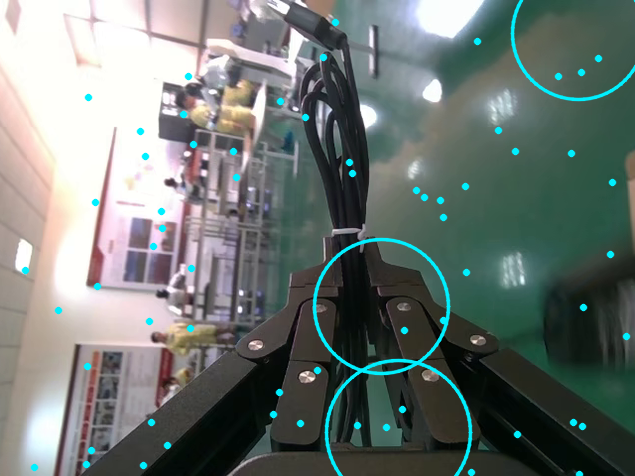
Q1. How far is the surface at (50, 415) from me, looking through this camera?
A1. 6.26 metres

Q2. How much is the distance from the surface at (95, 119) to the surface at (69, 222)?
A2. 1.73 metres

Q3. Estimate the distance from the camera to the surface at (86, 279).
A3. 6.63 metres

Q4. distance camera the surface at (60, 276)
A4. 6.60 metres

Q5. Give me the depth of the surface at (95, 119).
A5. 7.02 metres

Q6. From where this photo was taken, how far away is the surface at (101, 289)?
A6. 6.64 metres

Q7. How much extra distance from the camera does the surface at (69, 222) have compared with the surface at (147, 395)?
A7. 1.17 metres

